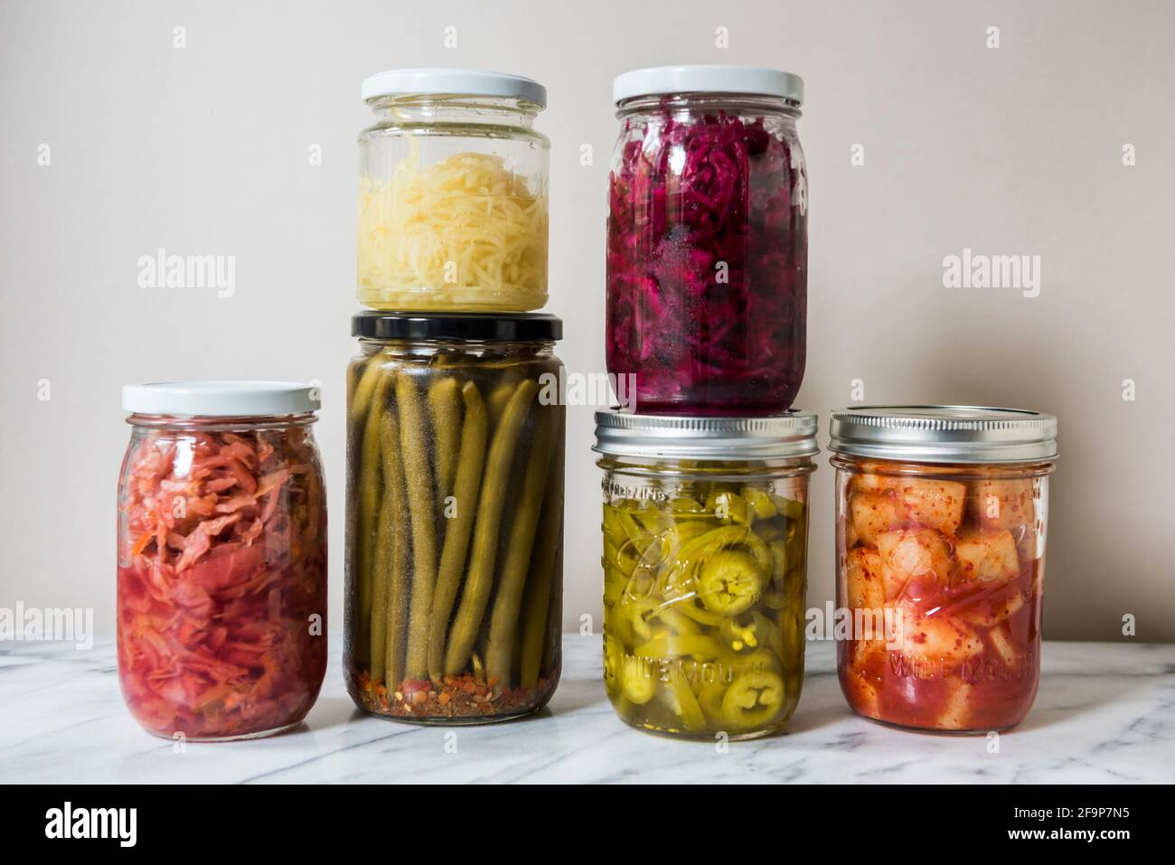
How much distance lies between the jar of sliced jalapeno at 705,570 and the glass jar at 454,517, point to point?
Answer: About 10.5 cm
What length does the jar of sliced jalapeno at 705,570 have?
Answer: About 12.7 cm
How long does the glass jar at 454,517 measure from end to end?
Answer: About 16.5 cm
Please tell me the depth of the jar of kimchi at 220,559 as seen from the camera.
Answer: About 70.1 cm
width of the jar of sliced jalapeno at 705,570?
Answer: About 7.9 cm
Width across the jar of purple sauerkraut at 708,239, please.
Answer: About 7.9 cm
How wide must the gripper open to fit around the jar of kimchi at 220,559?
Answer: About 8.0 cm
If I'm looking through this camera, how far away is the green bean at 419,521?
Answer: About 73.7 cm
